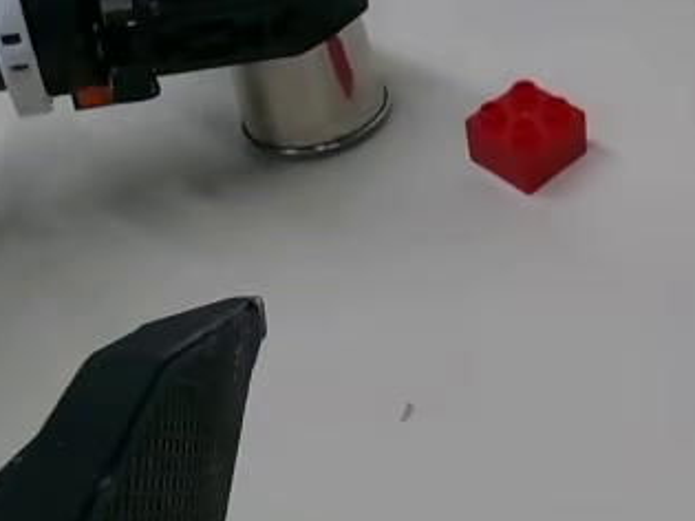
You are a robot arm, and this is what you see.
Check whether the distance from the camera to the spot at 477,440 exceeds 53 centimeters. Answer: no
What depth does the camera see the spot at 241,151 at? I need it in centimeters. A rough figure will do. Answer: about 35 centimeters
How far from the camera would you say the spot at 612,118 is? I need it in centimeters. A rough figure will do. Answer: about 32 centimeters
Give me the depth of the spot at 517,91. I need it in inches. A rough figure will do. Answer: about 12 inches
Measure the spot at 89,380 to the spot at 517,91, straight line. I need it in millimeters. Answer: about 259 millimeters
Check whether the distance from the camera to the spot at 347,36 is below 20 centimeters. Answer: no
